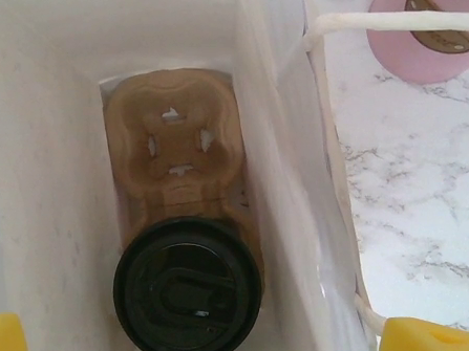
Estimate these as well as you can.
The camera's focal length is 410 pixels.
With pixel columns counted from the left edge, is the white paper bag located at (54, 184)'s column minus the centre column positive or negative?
negative

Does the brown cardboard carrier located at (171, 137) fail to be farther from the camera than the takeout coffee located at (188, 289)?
no

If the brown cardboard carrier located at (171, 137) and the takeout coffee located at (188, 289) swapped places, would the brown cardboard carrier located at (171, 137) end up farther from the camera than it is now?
no

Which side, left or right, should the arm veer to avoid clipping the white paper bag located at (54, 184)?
right

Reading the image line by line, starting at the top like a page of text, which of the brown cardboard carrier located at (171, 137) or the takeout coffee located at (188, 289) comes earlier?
the brown cardboard carrier

